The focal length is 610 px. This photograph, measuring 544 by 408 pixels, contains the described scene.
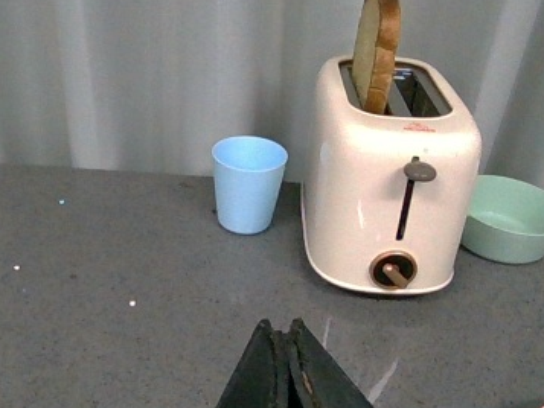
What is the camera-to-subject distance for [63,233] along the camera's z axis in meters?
0.629

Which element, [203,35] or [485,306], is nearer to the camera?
[485,306]

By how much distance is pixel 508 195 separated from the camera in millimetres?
741

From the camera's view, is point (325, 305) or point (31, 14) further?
point (31, 14)

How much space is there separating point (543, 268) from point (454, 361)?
0.636 ft

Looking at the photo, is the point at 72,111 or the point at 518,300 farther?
the point at 72,111

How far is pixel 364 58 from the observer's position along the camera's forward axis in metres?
0.579

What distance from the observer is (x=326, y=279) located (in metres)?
0.569

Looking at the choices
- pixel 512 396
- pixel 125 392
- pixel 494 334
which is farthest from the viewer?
pixel 494 334

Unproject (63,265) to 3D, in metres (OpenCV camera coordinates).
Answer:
(-0.204, 0.060, 0.578)

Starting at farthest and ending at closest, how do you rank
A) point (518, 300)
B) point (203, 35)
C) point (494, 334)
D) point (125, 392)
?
point (203, 35), point (518, 300), point (494, 334), point (125, 392)

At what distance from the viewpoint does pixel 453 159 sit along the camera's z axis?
50.0 cm

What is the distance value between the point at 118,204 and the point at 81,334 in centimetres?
22.1

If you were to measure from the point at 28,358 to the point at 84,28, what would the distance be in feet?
1.199

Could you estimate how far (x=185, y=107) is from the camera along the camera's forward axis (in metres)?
0.733

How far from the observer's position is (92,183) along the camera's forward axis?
28.68 inches

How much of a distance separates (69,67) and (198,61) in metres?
0.150

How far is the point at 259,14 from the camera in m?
0.679

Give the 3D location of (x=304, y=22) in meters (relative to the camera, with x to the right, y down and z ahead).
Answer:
(0.035, -0.205, 0.695)

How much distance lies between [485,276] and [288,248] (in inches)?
7.77

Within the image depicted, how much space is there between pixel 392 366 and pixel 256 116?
35.9 cm

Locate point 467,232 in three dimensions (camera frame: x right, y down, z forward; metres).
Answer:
(0.201, 0.030, 0.652)

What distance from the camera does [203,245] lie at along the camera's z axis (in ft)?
2.065
